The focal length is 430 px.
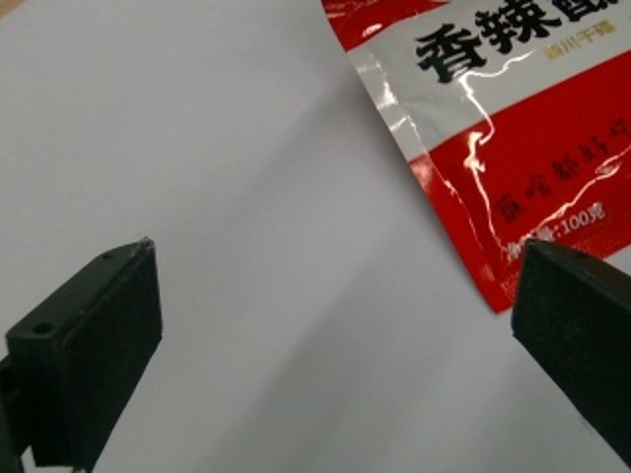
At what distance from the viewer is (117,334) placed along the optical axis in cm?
7.5

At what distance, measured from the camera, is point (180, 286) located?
0.578ft

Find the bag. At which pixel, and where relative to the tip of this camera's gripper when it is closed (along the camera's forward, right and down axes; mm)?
[543, 138], offset (55, 84, -45)

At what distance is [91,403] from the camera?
0.220ft

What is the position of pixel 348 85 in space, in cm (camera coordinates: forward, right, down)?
(21.8, 1.6, -7.6)

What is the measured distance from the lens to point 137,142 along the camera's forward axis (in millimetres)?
219

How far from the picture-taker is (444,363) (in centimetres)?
15.0

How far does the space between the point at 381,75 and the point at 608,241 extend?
0.355 feet

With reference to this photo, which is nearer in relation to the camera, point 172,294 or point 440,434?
point 440,434

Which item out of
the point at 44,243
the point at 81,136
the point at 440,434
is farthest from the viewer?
the point at 81,136

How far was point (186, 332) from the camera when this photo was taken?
0.17 meters

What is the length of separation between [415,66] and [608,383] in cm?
14.5

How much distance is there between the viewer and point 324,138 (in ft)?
0.67

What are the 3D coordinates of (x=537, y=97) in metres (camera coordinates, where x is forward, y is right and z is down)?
(0.174, 0.087, -0.055)

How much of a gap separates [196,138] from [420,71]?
11.2cm

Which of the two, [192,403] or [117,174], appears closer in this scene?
[192,403]

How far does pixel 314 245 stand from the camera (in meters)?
0.18

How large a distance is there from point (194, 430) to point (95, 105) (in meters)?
0.19
